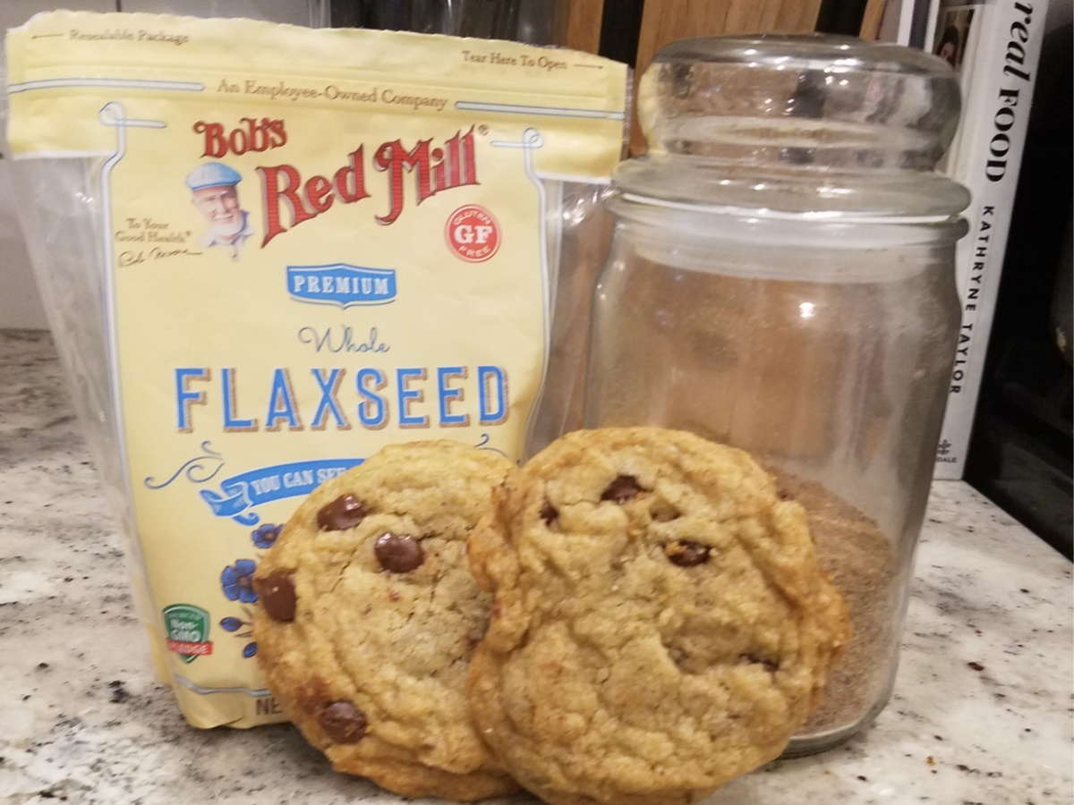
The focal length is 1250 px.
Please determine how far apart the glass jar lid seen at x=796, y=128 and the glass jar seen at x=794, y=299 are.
About 49 millimetres apart.
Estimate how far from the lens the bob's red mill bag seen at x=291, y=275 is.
Close to 386 millimetres.
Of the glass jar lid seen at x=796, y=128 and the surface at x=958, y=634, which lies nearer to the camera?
the glass jar lid seen at x=796, y=128
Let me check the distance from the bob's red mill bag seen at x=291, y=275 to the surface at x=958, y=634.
The distance is about 263 millimetres.
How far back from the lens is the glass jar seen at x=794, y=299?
Close to 365 millimetres.
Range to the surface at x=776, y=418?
Roughly 371 millimetres.
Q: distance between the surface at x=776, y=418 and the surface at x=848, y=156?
Roughly 78 millimetres.
